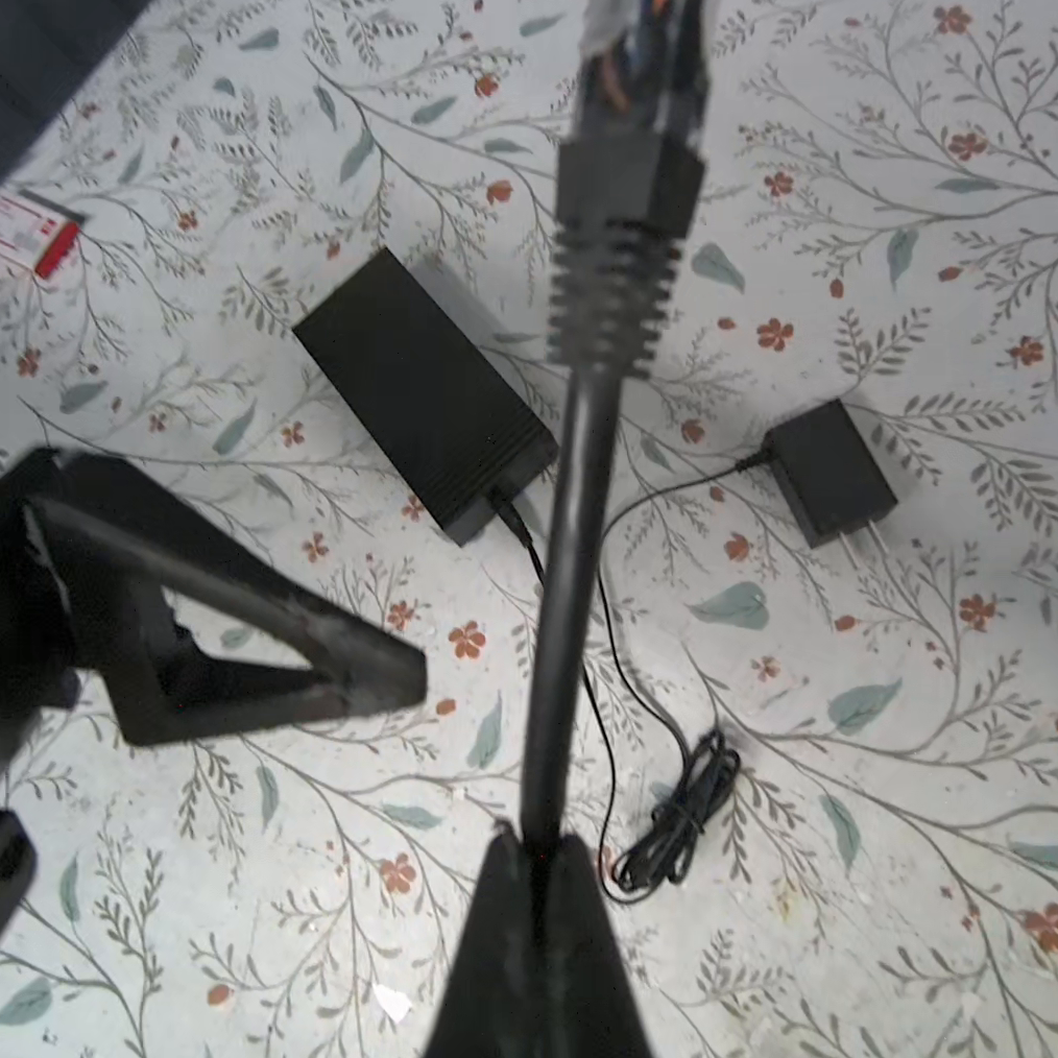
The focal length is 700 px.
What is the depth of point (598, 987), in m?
0.067
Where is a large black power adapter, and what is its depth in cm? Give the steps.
Location: (422, 394)
Opposite edges: (332, 292), (511, 498)
Size in pixels = sqrt((511 - 332)^2 + (498 - 292)^2) = 273 px
Physical size: about 14.2 cm
Distance from the camera = focal length * physical size / size in pixels = 700 * 14.2 / 273 = 36.4 cm
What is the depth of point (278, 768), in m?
0.328
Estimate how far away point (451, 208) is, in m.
0.404
